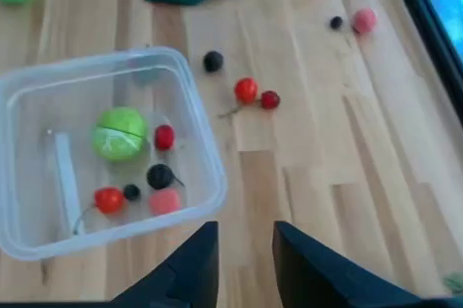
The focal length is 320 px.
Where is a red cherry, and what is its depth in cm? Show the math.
Pixel: (164, 133)
Endpoints: (164, 125), (164, 150)
Apparent size = 150 - 125 = 25 px
Physical size ~ 2.4 cm
Distance from the camera = focal length * physical size / apparent size = 320 * 2.4 / 25 = 30.7 cm
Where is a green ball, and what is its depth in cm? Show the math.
Pixel: (119, 133)
Endpoints: (92, 134), (146, 134)
Apparent size = 146 - 92 = 54 px
Physical size ~ 4.8 cm
Distance from the camera = focal length * physical size / apparent size = 320 * 4.8 / 54 = 28.4 cm
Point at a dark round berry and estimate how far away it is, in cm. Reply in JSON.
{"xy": [215, 60], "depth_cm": 36.6}
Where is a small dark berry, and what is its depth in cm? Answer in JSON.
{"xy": [336, 21], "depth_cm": 42.7}
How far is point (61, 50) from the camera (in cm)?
37.3
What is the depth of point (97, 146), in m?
0.292
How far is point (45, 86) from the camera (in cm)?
28.8
